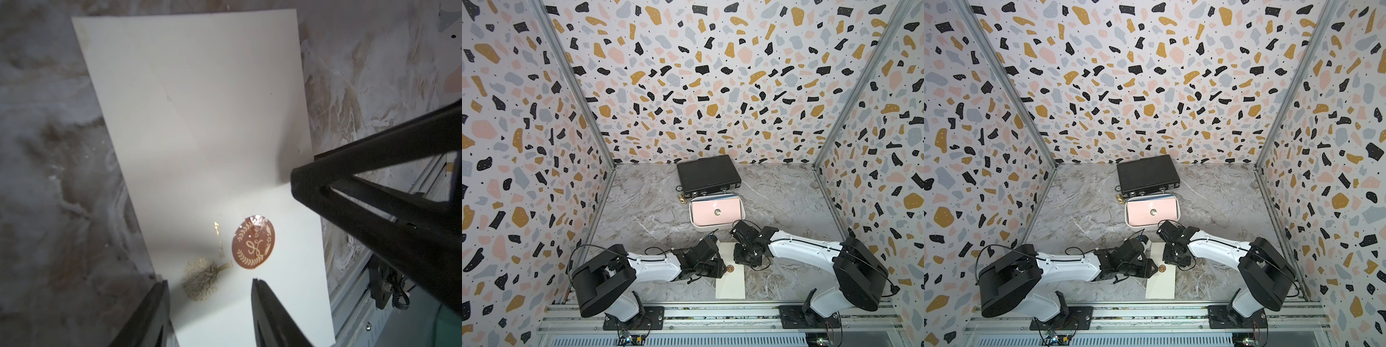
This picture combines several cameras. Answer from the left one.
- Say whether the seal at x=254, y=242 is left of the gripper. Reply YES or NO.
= NO
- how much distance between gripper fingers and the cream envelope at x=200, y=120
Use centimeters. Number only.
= 7.9
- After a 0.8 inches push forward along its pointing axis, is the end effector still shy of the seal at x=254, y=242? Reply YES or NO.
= YES
